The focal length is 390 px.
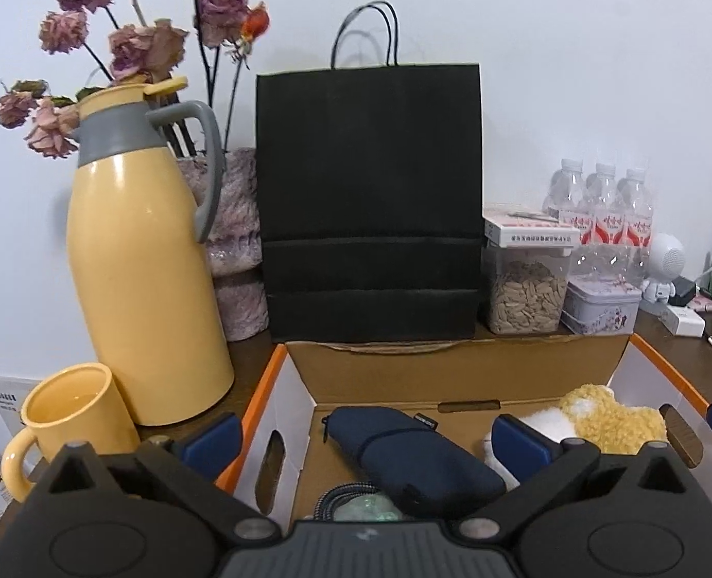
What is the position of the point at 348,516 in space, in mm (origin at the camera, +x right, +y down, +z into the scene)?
(-5, 116, 172)

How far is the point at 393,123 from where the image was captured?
0.390m

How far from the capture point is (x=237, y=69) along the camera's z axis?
1.503 feet

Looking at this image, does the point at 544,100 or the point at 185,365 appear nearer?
the point at 185,365

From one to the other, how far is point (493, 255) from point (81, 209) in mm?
434

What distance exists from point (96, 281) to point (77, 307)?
453mm

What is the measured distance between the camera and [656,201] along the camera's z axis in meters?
0.495

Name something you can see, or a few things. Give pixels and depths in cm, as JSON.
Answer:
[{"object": "black paper bag", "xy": [370, 202], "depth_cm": 42.0}, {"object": "seed jar", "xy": [527, 284], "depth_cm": 43.2}, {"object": "navy pouch", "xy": [409, 449], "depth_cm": 21.7}, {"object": "tin", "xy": [601, 302], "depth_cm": 41.9}, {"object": "yellow thermos", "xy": [145, 263], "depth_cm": 28.3}, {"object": "open cardboard box", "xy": [449, 366], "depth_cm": 31.7}]

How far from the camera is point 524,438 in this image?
4.24 inches

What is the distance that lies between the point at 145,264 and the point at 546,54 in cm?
57.8

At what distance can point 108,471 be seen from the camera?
74 mm

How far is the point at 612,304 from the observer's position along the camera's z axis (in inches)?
16.51

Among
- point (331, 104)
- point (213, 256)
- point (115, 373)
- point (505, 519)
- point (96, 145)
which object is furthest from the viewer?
point (213, 256)

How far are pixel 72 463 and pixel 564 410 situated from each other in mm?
284

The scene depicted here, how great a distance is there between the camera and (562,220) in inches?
18.64

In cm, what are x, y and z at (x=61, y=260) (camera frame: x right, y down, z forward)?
(-55.6, -6.9, 56.5)

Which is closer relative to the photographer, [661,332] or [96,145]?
[96,145]

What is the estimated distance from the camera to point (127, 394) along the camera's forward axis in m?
0.301
